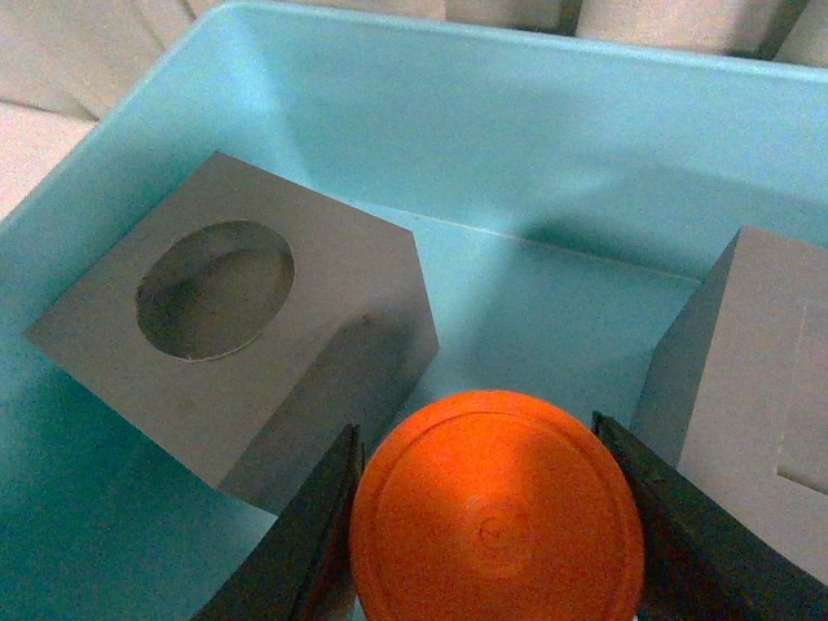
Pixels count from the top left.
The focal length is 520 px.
The spot occupied by the blue box located at (571, 180) is where the boxed cube located at (734, 397) needs to end up; what move in the camera's left/right, up/down and forward/back directions gets it there? I need it in inches.

Left: 0.4 inches, up: 2.8 inches, forward: 3.5 inches.

which way does the blue box located at (571, 180) move in the image to get to the matte gray cube located at (254, 320), up or down?

Down.

In terms of the image's left and right, which way does the matte gray cube located at (254, 320) go to reach the boxed cube located at (734, 397)?

Right.

With an aperture of 2 inches, is the gripper too narrow for the matte gray cube located at (254, 320)?

Yes.

